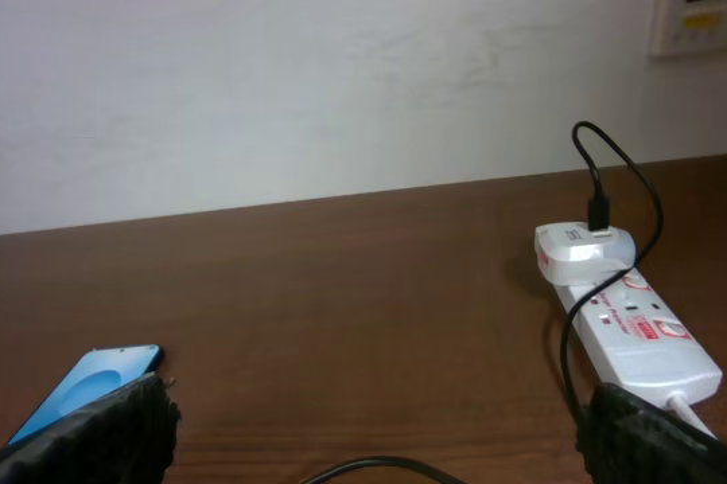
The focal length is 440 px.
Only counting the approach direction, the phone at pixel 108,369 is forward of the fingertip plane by 21 centimeters.
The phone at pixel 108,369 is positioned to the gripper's left.
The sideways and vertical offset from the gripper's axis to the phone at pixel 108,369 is 23 centimeters left and 17 centimeters down.
